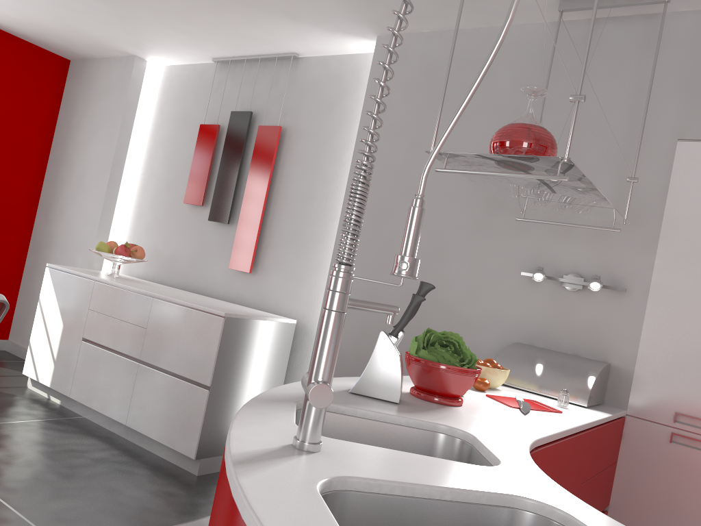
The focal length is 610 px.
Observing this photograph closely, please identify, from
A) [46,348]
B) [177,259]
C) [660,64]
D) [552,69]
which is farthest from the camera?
[177,259]

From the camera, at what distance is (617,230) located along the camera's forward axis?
240cm

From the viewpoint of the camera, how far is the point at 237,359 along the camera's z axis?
3.34 m

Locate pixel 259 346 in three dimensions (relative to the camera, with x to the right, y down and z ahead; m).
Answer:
(-0.52, 0.48, 3.48)

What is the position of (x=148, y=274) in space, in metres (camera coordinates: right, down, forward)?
(-1.56, 0.09, 4.68)

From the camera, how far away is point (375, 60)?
11.5 ft

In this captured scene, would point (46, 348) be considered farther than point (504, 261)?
Yes

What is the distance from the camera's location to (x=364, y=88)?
3774mm

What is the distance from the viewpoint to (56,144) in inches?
209

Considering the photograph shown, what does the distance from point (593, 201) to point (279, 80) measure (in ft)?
8.72

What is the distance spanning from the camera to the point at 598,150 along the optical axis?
107 inches

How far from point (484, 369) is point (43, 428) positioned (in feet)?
8.63

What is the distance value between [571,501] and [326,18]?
303 cm

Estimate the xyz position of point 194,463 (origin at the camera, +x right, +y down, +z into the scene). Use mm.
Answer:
(-834, 1073, 3252)

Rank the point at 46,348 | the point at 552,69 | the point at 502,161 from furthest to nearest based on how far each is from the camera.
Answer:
the point at 46,348
the point at 552,69
the point at 502,161

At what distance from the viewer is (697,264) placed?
8.02ft

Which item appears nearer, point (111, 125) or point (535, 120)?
point (535, 120)

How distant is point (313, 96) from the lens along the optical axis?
4.00 m

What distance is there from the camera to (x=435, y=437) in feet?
4.72

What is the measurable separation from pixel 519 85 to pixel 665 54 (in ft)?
2.10

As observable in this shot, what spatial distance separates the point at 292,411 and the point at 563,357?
1640mm

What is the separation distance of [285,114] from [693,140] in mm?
2501
